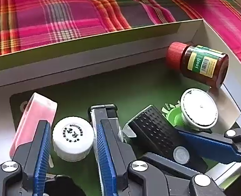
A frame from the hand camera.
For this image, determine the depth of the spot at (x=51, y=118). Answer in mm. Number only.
129
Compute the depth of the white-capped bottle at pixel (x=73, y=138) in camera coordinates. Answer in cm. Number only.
12.8
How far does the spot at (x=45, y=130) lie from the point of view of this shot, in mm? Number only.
105
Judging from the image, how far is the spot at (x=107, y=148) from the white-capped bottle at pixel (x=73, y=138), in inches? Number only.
1.6
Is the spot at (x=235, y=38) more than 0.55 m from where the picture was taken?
No
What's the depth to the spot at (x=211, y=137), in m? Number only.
0.133
